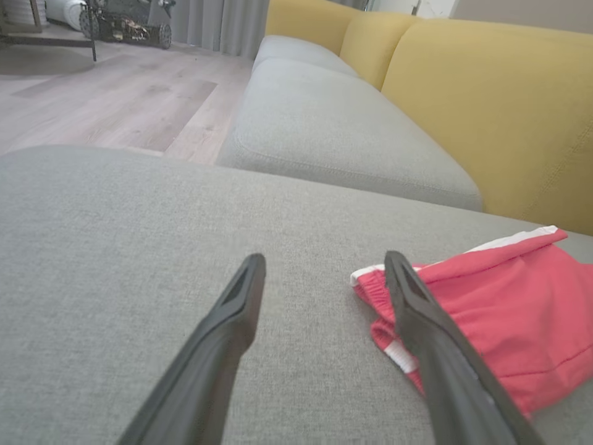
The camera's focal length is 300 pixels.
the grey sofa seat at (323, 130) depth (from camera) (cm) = 62.3
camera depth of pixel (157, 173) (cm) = 34.4
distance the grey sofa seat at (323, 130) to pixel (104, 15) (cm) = 283.7
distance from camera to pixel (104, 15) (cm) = 249.4
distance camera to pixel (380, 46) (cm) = 153.3
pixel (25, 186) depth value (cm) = 28.5
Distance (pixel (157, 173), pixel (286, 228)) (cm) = 16.5
